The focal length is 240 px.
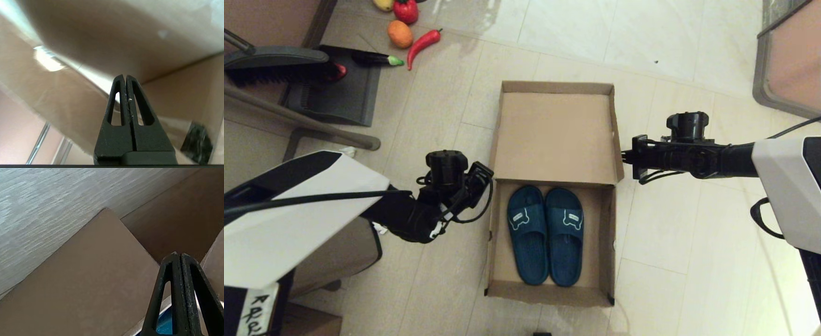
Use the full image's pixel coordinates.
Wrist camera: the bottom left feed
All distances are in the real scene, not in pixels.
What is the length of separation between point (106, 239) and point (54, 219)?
0.046 meters

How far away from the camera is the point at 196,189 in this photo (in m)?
0.259

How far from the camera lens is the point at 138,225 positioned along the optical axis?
251 millimetres

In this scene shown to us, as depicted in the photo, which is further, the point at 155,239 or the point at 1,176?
the point at 155,239

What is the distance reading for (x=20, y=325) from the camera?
21.0cm

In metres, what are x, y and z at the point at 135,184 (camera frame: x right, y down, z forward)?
(0.022, -0.062, 0.228)

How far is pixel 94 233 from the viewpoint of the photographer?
218mm

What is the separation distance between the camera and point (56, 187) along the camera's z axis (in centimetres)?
20.4

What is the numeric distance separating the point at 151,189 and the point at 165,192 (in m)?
0.017

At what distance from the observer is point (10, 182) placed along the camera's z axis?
0.192 metres

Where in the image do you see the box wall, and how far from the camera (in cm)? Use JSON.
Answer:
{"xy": [31, 329], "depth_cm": 20.2}

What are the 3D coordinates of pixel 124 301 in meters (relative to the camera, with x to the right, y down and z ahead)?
(0.009, 0.035, 0.172)

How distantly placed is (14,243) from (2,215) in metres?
0.023

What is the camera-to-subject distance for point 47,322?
0.197 meters

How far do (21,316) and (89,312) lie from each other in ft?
0.214

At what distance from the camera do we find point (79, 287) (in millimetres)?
198
